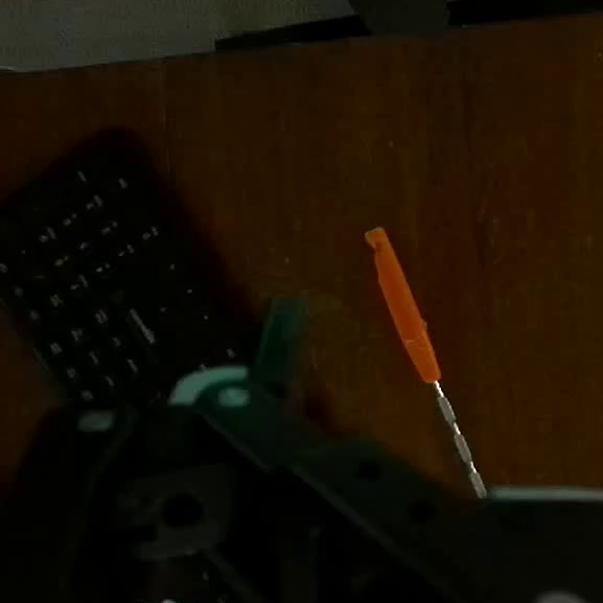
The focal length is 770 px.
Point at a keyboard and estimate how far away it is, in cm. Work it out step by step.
Position in the image: (101, 269)
Opposite edges: (30, 344), (193, 232)
Apparent size = sqrt((193 - 30)^2 + (344 - 232)^2) = 198 px
Real size ≈ 13.2 cm
Depth = focal length * real size / apparent size = 770 * 13.2 / 198 = 51.3 cm
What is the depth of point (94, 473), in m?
0.097
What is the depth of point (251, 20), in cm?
125.3
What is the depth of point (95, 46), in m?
1.300
